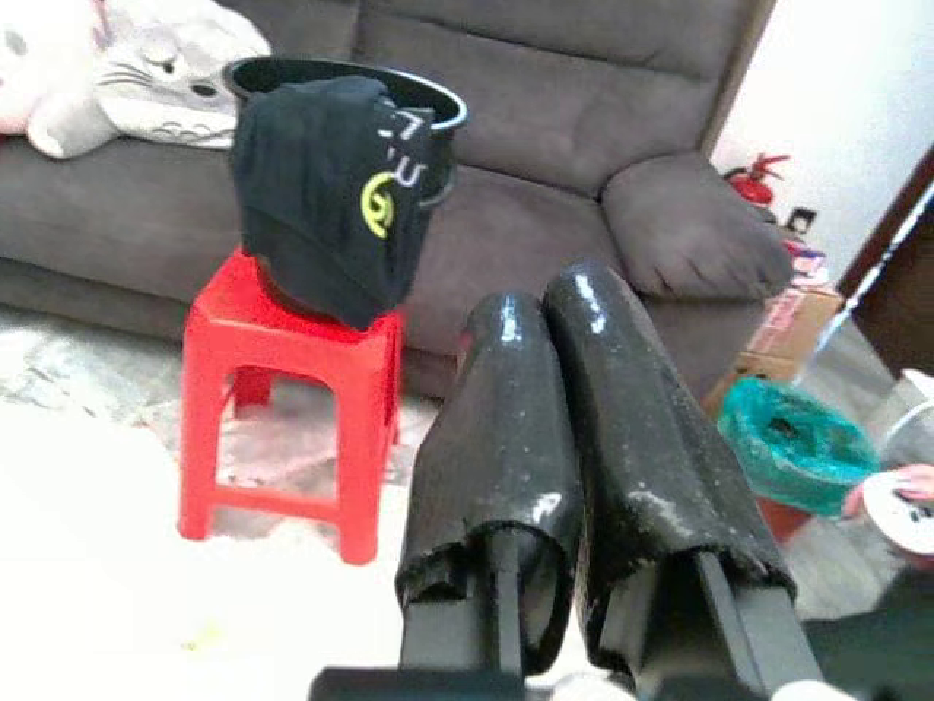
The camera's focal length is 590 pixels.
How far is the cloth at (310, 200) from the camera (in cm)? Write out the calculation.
Physical span ≈ 19.7 cm
Endpoints: (239, 197), (417, 205)
Apparent span = √((417 − 239)² + (205 − 197)²) = 178 px
Distance = focal length × physical span / apparent span = 590 × 19.7 / 178 = 65.3 cm
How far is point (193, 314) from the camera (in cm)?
79.3
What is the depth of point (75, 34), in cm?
109.9
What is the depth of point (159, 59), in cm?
106.4
